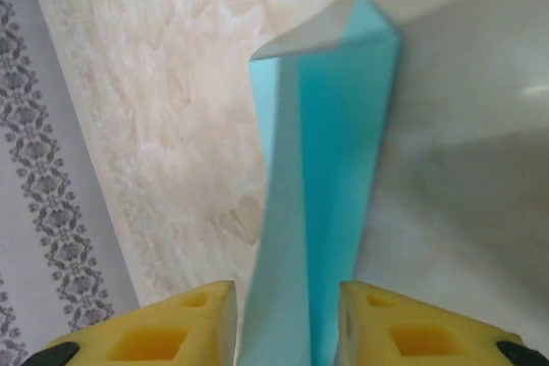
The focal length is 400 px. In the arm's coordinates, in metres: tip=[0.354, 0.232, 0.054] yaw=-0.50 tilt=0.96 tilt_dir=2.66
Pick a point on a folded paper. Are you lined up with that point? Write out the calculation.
Folded paper: pixel (331, 166)
Where the gripper would land if it went straight down: (410, 233)
Offset right in the image ≈ -0.028 m
Offset up in the image ≈ 0.012 m
Image right, in the arm's axes = (cos(yaw), sin(yaw)) = (cos(-0.50), sin(-0.50)) = (0.878, -0.479)
Image up, in the arm's axes = (-sin(yaw), cos(yaw)) = (0.479, 0.878)
Move = offset right · image right + offset up · image up = -0.028 · (0.878, -0.479) + 0.012 · (0.479, 0.878) = (-0.019, 0.024) m
Goal = tip + move = (0.354, 0.232) + (-0.019, 0.024) = (0.335, 0.256) m
Distance to move = √((-0.019)² + 0.024²) = 0.031 m
Lined up (within 0.02 m)? 0.031 ≥ 0.02, so no
